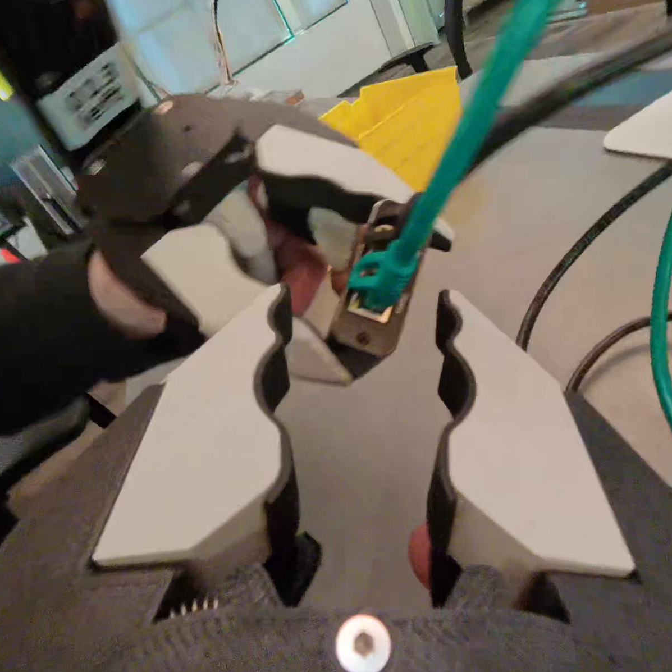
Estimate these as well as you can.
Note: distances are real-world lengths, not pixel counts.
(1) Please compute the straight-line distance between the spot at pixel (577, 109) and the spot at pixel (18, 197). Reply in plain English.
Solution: approx 2.669 m
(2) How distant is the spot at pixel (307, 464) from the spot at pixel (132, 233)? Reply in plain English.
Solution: Somewhere around 0.192 m.
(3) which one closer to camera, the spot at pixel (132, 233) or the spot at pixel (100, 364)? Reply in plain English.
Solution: Should be the spot at pixel (132, 233).
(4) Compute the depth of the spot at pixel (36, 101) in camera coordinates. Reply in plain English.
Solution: About 0.165 m from the camera.
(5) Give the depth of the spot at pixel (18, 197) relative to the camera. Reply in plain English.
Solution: Depth: 2.371 m.
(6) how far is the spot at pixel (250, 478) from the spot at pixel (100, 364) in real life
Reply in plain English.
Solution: Around 0.252 m, point to point.
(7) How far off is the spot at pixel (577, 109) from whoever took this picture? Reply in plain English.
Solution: Depth: 0.501 m.
